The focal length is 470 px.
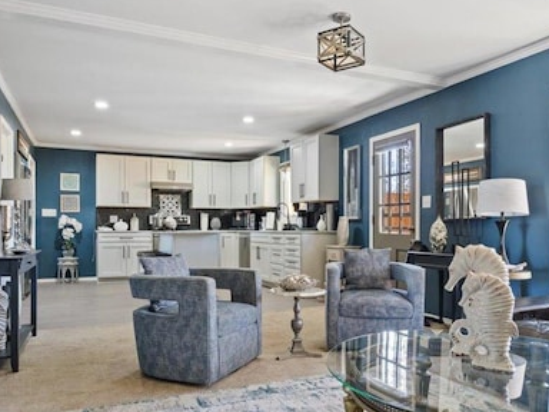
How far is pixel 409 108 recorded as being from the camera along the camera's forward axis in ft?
17.9

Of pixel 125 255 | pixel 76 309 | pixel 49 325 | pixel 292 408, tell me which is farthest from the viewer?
pixel 125 255

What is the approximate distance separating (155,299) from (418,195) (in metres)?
3.32

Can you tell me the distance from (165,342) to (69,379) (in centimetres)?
70

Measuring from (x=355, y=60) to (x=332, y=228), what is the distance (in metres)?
3.74

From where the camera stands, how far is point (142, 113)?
256 inches

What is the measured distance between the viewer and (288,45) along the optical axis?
403cm

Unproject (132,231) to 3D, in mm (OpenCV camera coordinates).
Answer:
(-2667, 486, 9016)

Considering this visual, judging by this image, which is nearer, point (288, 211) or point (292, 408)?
point (292, 408)

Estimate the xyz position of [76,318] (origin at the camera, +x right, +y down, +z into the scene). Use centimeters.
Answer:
(-215, 123, 518)

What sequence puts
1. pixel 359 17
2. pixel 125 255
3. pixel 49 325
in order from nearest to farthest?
1. pixel 359 17
2. pixel 49 325
3. pixel 125 255

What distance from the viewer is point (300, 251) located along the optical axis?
6.70 meters

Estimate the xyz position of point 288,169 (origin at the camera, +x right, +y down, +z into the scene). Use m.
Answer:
(0.25, -0.63, 8.35)

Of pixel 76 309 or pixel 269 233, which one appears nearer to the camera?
pixel 76 309

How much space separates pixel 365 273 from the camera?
13.4 feet

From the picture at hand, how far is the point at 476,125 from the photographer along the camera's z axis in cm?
446

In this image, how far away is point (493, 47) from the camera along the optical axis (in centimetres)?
397

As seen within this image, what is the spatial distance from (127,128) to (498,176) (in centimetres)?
537

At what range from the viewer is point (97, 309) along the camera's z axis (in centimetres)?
574

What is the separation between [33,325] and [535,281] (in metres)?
4.40

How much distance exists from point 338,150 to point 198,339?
457 centimetres

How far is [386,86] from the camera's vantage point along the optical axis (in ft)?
16.8
